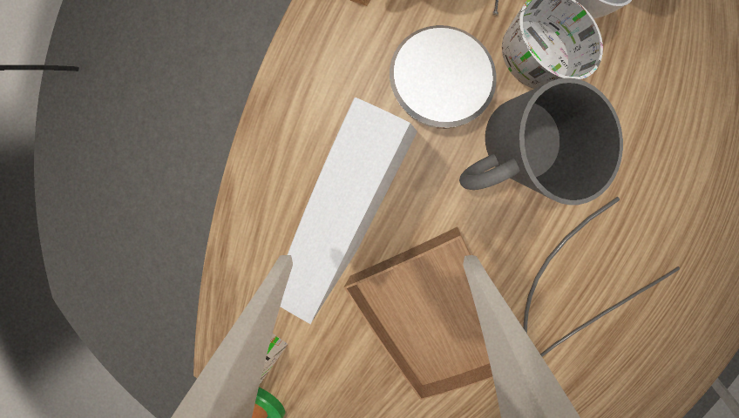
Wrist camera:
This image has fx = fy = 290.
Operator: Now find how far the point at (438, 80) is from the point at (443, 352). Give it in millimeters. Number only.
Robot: 277
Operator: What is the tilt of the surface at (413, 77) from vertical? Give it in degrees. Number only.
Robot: 90
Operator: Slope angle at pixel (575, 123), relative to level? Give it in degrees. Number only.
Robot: 90
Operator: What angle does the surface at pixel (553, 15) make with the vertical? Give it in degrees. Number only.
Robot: 1
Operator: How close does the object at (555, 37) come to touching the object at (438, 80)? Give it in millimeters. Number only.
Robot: 19
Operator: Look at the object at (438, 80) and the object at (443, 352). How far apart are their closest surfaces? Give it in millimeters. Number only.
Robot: 90
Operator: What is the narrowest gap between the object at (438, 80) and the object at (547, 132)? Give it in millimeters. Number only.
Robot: 10
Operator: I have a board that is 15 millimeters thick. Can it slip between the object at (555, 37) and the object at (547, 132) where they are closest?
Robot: no
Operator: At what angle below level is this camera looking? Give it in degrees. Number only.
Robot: 73
